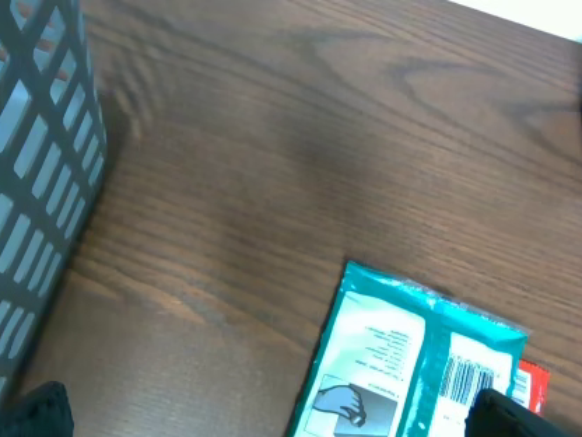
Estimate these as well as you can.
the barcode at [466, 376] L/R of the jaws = right
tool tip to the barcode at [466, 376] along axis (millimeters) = 168
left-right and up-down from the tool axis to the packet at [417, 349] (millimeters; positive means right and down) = 96, 122
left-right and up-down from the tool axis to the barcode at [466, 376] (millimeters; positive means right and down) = 129, 137
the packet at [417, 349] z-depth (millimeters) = 308
